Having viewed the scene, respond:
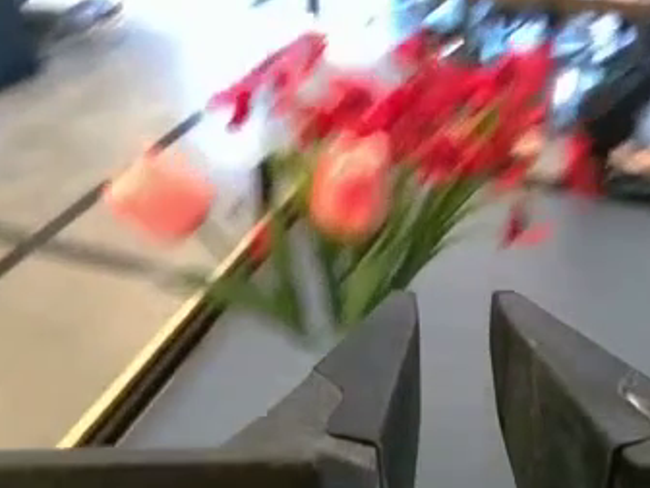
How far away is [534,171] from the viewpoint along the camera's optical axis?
0.88 meters

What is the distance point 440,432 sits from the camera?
1.785ft

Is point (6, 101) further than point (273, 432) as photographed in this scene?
Yes

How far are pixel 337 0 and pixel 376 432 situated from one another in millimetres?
4294

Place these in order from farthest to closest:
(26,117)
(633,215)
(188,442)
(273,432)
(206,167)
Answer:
(26,117)
(206,167)
(633,215)
(188,442)
(273,432)

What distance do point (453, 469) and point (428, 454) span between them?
0.081ft

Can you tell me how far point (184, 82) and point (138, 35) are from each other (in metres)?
0.87

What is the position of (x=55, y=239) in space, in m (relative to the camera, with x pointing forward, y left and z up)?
(2.203, 0.891, 0.019)

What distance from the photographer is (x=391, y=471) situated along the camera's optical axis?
0.210ft

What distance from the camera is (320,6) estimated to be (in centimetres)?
407.9

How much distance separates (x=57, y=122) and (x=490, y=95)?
2969 mm

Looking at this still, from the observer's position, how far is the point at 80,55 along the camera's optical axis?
3.67 meters

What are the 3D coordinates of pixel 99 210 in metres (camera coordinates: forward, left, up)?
(2.349, 0.799, 0.125)

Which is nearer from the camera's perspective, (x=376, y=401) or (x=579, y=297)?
(x=376, y=401)

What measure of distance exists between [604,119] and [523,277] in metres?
0.24

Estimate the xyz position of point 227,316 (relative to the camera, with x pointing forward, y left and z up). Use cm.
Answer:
(67.9, 10.0, -7.5)

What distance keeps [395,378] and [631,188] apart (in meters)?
0.88

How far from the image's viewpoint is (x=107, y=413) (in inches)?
22.10

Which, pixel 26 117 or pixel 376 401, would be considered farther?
pixel 26 117

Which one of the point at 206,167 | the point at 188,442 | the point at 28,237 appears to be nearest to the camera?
the point at 188,442

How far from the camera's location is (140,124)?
2931 mm

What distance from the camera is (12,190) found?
8.110 ft

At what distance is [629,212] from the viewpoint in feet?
2.67
